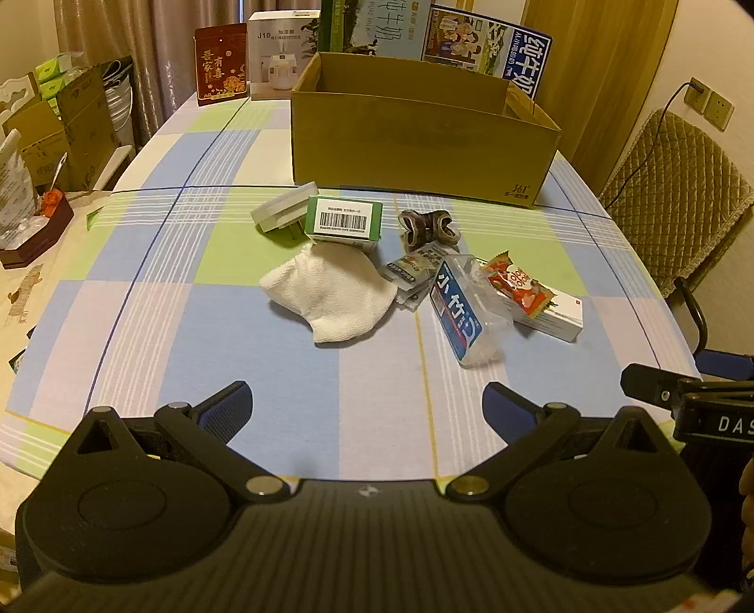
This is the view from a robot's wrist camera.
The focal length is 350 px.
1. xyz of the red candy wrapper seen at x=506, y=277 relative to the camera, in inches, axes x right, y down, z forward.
5.1, -0.7, 12.1
